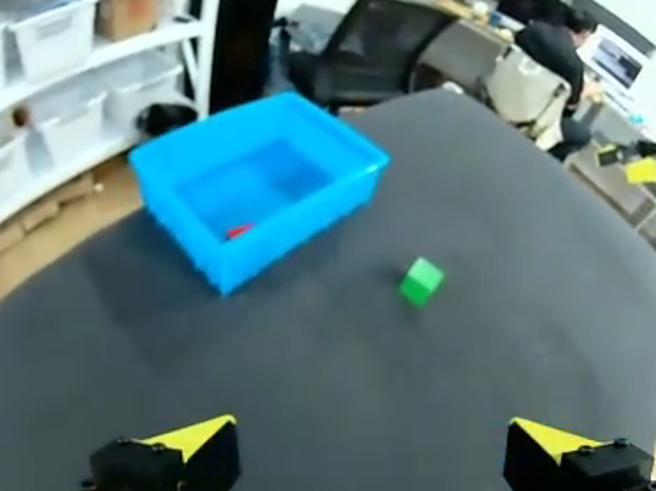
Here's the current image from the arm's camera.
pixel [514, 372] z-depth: 33.7cm
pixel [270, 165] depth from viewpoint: 45.7cm
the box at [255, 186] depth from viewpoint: 42.7cm
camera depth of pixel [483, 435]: 28.6cm
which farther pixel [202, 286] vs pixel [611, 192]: Pixel [611, 192]
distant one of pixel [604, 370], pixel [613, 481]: Pixel [604, 370]
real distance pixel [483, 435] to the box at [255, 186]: 36.1cm
